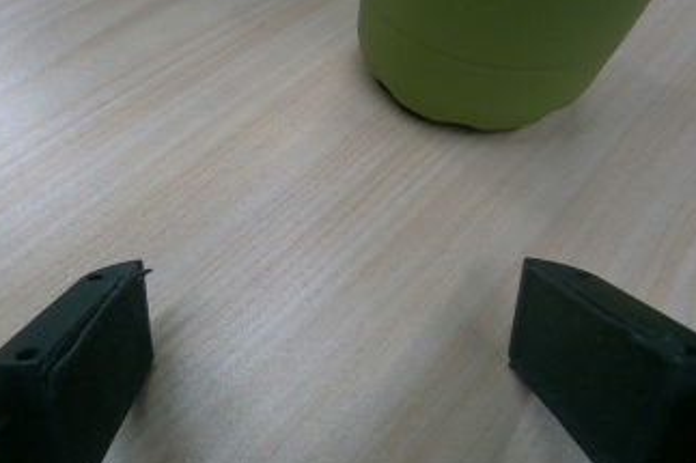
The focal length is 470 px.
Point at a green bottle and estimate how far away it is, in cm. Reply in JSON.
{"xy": [494, 48], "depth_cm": 10.8}
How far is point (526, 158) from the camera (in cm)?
13.1
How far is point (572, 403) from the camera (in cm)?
7.5
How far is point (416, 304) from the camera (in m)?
0.11
